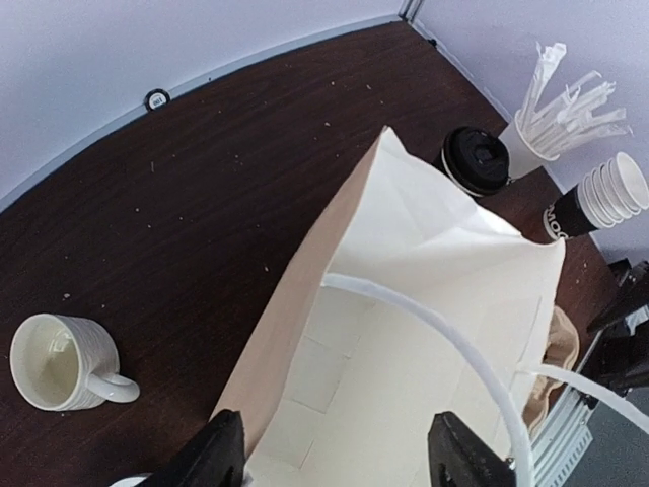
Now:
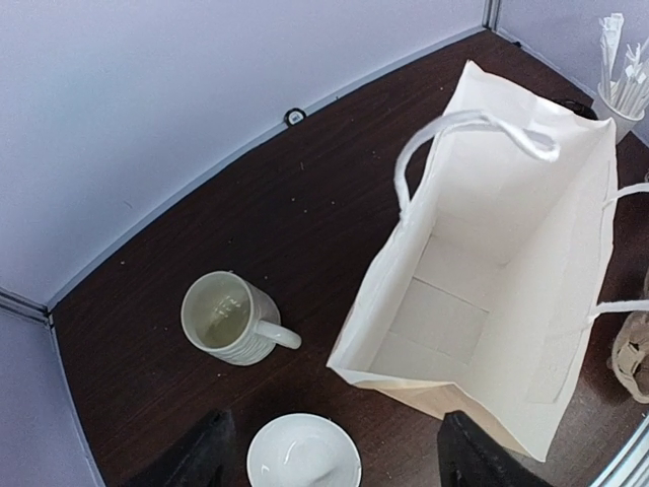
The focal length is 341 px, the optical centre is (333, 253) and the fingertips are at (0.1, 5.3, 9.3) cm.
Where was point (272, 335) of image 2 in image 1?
[104, 394]
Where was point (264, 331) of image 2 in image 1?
[95, 388]
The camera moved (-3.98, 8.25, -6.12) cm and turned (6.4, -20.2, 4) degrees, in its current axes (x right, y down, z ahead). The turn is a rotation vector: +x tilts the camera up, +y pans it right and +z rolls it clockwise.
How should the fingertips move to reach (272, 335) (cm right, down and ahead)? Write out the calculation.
In image 1: (104, 394)
Lens distortion: too large to triangulate
Depth by eye ≈ 34.1 cm
Right of the camera ≈ -6.3 cm
Down from the camera ≈ 8.4 cm
From the fingertips = (right, down, depth) - fingertips = (-6.3, 8.4, 34.1) - (0.1, 5.3, 9.3) = (-6.4, 3.1, 24.8) cm
If I closed now, would that point be between the fingertips? no
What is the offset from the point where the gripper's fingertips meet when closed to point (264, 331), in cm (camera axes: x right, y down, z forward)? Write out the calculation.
In image 1: (95, 388)
Lens distortion: too large to triangulate
Depth by eye ≈ 34.4 cm
Right of the camera ≈ -7.2 cm
Down from the camera ≈ 8.1 cm
From the fingertips = (right, down, depth) - fingertips = (-7.2, 8.1, 34.4) - (0.1, 5.3, 9.3) = (-7.3, 2.8, 25.1) cm
If I closed now, would that point be between the fingertips? no
